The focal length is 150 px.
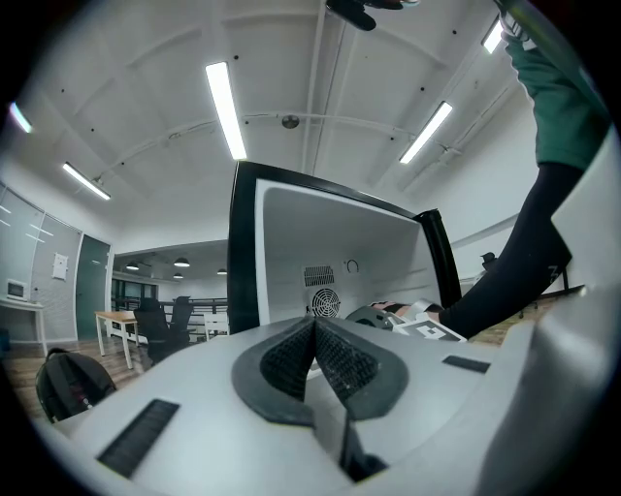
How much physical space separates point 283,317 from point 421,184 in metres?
4.339

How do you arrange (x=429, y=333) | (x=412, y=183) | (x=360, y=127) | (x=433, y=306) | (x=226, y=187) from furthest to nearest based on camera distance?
(x=412, y=183) → (x=226, y=187) → (x=360, y=127) → (x=433, y=306) → (x=429, y=333)

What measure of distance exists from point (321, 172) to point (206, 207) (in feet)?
8.001

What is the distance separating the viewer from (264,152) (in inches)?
92.01

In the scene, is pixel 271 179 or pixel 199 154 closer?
pixel 271 179

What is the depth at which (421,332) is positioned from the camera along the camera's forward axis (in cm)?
12.0

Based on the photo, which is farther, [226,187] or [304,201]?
[226,187]

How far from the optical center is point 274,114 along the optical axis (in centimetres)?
129.9

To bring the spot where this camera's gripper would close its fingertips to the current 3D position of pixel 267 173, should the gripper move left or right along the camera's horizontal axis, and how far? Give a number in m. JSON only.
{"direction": "left", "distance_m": 0.052}

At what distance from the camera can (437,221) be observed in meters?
0.284

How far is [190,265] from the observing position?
3444mm

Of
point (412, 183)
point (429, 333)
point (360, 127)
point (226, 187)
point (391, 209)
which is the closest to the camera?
point (429, 333)

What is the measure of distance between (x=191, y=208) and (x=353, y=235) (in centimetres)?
339.5

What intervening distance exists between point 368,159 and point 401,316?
10.929ft

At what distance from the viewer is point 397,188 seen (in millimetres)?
3386

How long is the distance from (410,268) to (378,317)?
0.205m

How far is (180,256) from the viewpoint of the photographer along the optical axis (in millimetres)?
3291

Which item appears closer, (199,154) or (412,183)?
(199,154)

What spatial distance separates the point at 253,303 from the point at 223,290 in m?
4.244

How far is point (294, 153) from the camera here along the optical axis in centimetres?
245.7

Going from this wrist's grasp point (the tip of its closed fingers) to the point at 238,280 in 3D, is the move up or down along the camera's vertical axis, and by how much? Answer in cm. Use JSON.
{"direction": "up", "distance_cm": 3.0}

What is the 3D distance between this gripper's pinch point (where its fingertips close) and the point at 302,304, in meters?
0.225

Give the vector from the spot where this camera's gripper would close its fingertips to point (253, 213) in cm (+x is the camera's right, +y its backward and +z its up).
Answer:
(-5.6, -0.9, 8.2)

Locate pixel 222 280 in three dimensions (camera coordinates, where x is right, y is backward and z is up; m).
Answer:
(-2.343, -3.529, -0.893)

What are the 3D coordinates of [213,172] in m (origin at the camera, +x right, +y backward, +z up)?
(-1.975, -2.496, 1.531)

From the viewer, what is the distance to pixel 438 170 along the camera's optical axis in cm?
250.2

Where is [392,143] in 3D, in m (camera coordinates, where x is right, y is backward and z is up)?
(1.583, -2.254, 2.001)
